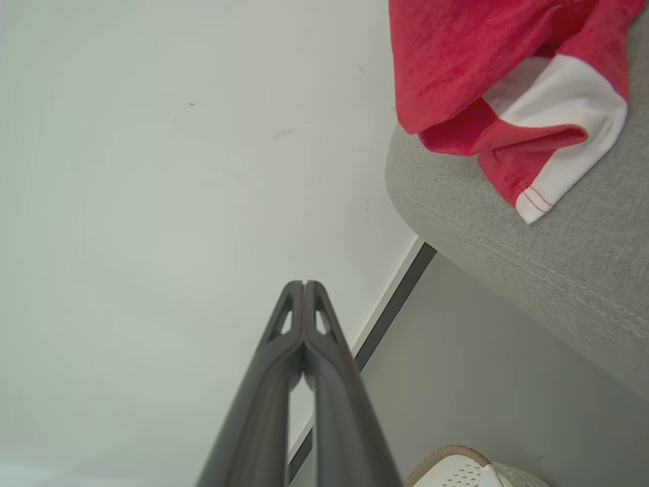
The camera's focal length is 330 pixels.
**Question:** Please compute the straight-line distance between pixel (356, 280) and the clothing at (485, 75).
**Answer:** It's about 0.607 m.

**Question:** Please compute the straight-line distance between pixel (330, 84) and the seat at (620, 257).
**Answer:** It's about 0.560 m.

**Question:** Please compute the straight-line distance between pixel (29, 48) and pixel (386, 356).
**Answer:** It's about 0.928 m.

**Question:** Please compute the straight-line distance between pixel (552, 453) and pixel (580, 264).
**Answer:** It's about 0.412 m.

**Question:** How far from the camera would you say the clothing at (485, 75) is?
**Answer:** 0.182 m.

